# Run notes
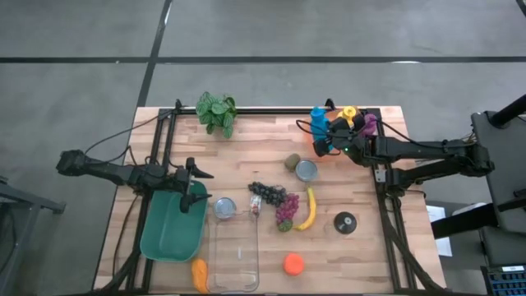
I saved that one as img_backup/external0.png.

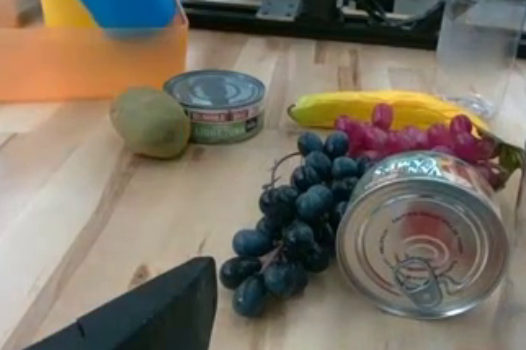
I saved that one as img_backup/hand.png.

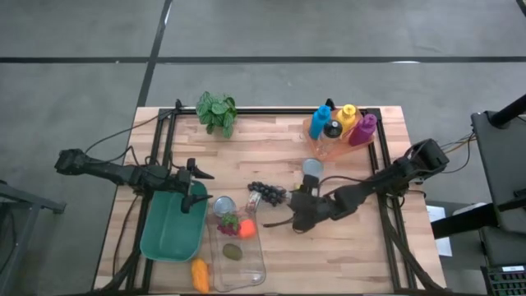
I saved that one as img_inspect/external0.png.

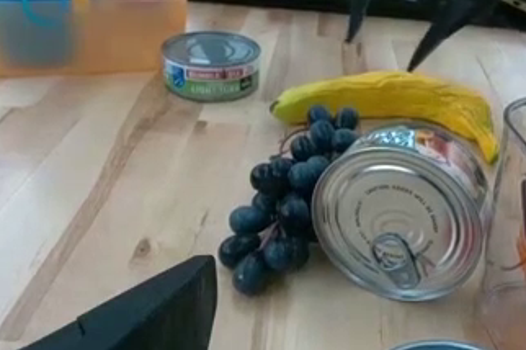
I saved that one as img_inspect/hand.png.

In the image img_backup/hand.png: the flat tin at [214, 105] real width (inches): 2.5
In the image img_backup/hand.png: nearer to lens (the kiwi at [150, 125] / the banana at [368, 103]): kiwi
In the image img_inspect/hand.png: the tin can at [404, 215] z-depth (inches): 9.8
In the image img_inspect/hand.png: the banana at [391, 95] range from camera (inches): 17.2
